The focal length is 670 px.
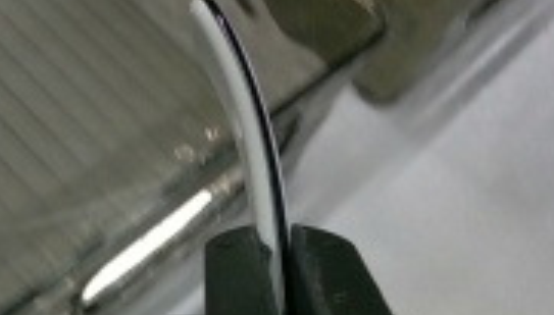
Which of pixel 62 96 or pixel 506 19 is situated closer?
pixel 62 96

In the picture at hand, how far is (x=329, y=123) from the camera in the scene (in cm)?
27.7

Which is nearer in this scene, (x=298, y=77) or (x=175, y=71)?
(x=298, y=77)

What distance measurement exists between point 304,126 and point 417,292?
8.1 cm

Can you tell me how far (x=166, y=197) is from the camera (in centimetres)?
14.8

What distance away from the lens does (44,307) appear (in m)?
0.134

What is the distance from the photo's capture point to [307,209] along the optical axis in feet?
0.825

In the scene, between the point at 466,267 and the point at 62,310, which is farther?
the point at 466,267

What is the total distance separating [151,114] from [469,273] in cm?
13.5

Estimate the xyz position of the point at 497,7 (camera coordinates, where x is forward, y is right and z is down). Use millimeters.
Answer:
(337, 104, -70)

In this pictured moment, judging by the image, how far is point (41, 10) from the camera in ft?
0.859

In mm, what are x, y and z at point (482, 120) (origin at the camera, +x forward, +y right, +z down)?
(305, 89, -15)

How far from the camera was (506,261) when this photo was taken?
0.266 metres

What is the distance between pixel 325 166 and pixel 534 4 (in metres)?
0.168

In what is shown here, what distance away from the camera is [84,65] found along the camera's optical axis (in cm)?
25.4

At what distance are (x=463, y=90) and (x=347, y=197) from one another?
8.9cm

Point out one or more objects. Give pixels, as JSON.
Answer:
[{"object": "bin", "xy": [78, 292]}, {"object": "white plastic spoon", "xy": [249, 99]}]

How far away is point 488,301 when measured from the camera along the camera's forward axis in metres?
0.253
